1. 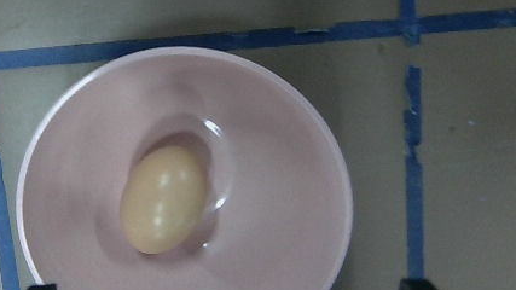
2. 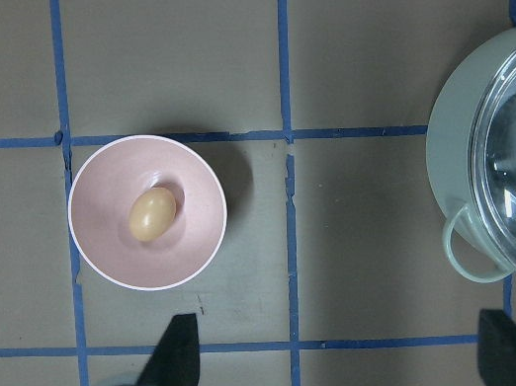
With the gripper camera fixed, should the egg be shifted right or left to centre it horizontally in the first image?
right
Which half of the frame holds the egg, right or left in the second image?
left
